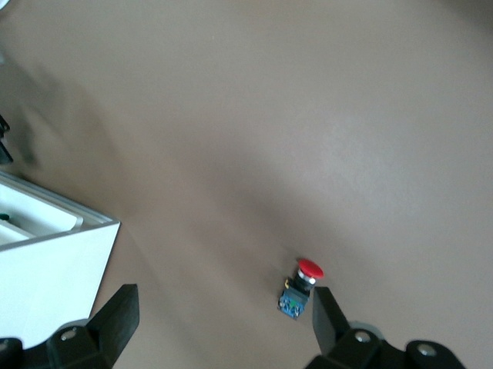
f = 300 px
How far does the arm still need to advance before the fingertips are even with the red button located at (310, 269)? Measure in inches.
9.4 in.

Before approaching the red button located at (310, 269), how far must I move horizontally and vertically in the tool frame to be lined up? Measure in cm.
Right: 9.9 cm / down: 8.4 cm.

